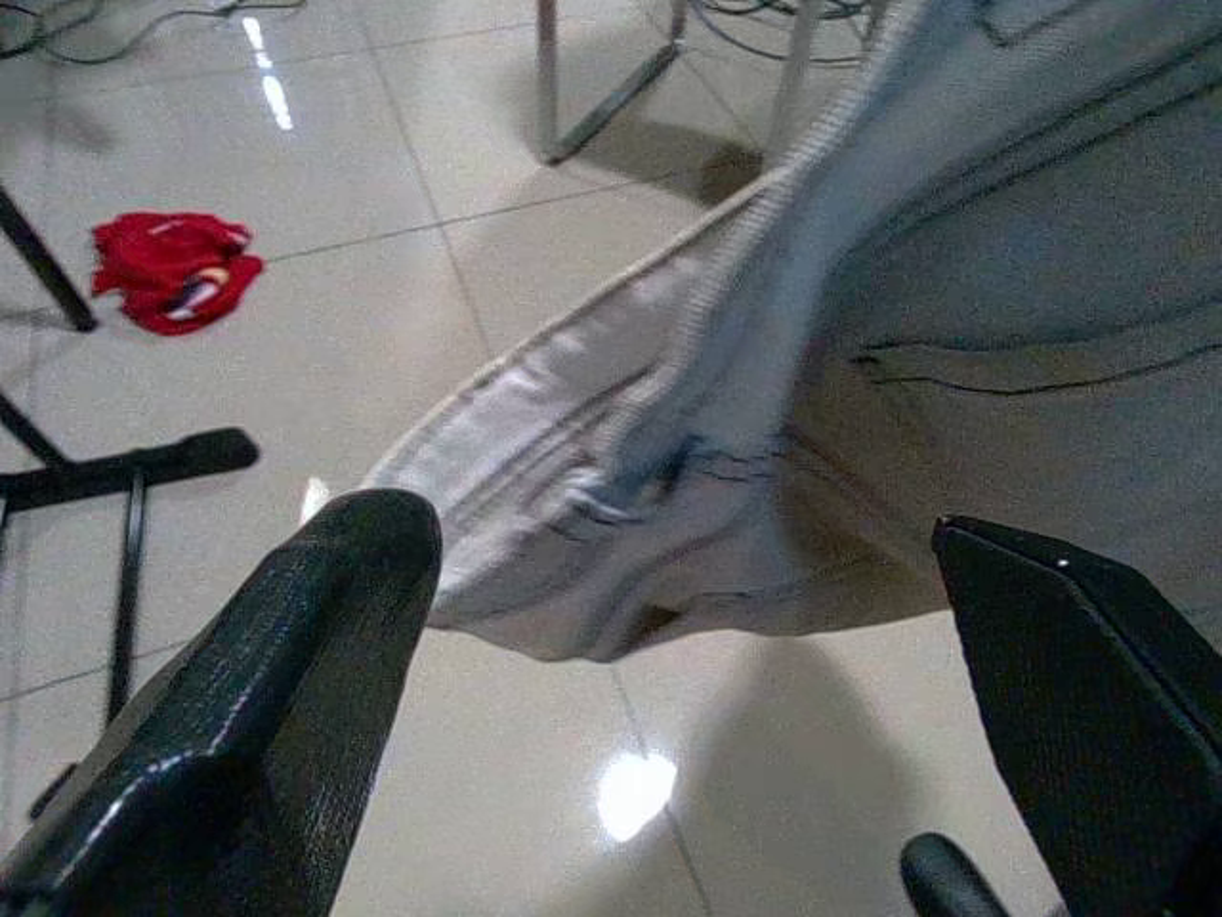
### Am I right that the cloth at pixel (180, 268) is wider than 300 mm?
No

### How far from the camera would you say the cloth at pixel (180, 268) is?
That's 103.3 cm.

